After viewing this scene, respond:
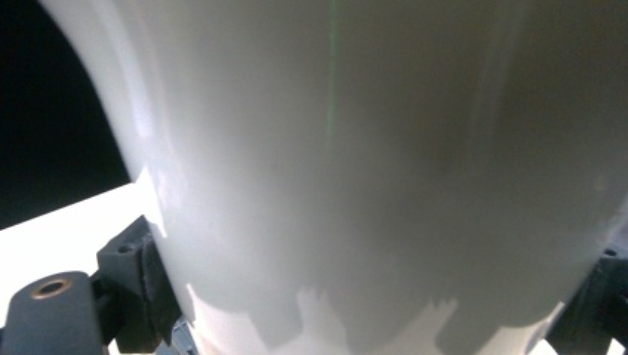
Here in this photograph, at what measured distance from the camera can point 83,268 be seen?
0.319 meters

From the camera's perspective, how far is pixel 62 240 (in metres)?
0.351

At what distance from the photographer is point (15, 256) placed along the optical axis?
32.9 cm

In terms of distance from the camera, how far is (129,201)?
41.2 cm

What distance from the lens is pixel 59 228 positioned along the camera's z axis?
365 mm

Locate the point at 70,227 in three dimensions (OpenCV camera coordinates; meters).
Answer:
(-0.281, 0.058, 0.369)

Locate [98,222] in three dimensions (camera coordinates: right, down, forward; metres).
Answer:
(-0.253, 0.054, 0.377)

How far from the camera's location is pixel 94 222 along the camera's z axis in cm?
37.6

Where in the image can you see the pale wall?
[354, 161]

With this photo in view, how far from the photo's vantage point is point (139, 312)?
66 millimetres

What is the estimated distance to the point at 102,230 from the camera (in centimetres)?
36.6
